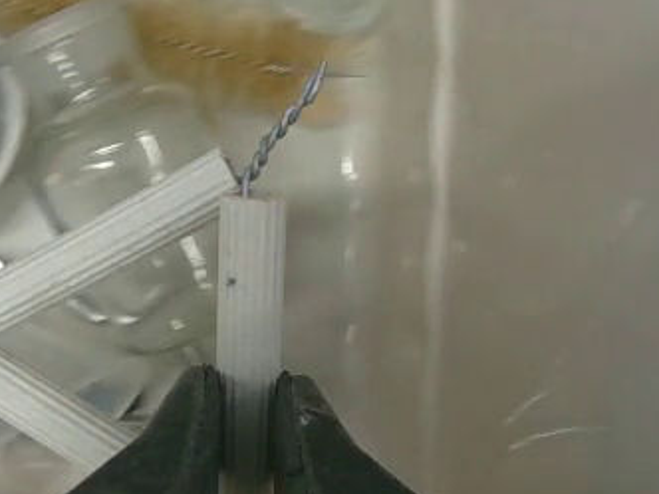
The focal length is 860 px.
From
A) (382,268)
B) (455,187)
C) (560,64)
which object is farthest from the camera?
(382,268)

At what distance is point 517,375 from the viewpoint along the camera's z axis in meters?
0.18

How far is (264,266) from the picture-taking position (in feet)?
0.47

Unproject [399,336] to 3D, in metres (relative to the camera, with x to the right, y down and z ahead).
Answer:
(0.020, 0.026, 0.252)

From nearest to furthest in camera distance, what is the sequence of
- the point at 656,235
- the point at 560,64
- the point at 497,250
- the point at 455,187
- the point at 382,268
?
the point at 656,235
the point at 560,64
the point at 497,250
the point at 455,187
the point at 382,268

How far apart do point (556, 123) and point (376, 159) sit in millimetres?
88

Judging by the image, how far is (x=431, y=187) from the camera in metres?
0.23

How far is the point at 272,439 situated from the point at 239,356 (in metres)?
0.02

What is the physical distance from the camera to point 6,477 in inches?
9.12

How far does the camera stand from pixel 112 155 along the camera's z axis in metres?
0.21

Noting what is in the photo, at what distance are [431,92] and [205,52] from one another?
0.06 m

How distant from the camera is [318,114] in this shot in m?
0.24

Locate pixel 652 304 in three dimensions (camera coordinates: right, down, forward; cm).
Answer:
(4.9, 0.9, 13.6)

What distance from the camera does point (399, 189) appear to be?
245 millimetres

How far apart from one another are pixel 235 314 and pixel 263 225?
0.02 meters

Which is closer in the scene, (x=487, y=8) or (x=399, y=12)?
(x=487, y=8)

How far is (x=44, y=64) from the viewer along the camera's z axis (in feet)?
0.65

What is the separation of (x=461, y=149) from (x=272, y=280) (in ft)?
0.27

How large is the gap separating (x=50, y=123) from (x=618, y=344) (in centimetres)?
13.8

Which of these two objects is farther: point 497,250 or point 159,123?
point 159,123

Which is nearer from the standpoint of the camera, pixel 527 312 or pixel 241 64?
pixel 527 312

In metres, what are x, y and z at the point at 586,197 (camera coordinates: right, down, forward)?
(0.045, -0.009, 0.157)

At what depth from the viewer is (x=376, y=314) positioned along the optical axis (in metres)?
0.25
